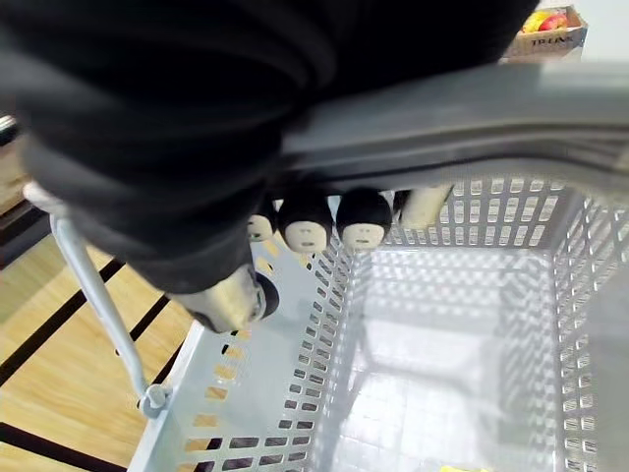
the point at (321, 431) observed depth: 0.305m
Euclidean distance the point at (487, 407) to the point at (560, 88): 0.302m
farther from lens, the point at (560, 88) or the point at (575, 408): the point at (575, 408)
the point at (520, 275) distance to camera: 0.307m
